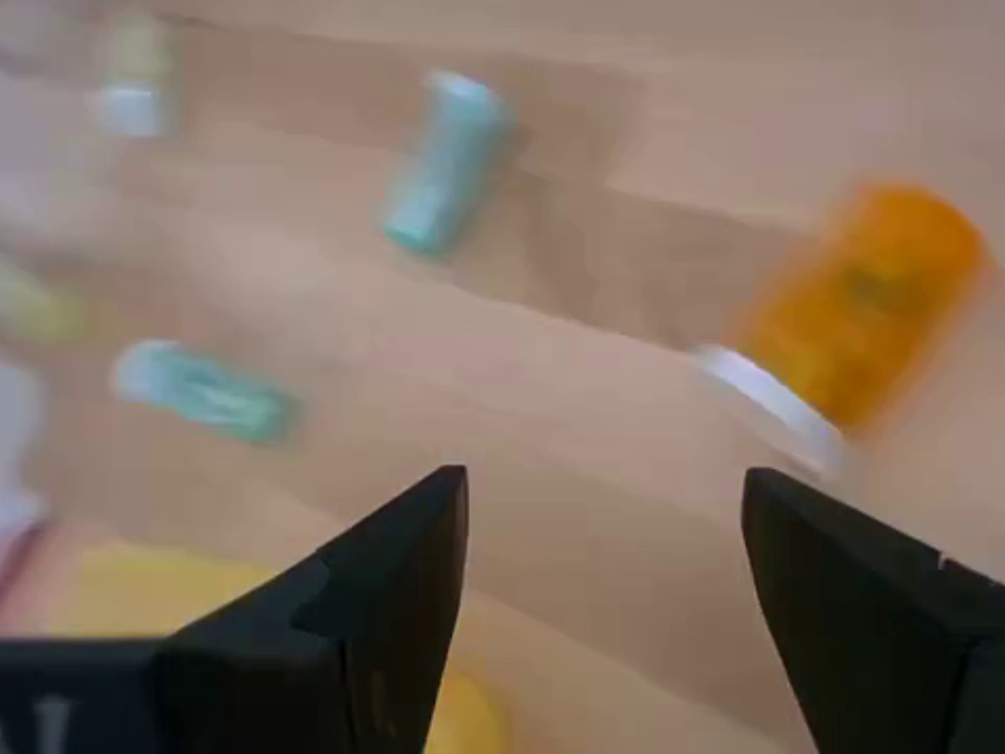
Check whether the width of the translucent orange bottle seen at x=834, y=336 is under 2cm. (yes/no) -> no
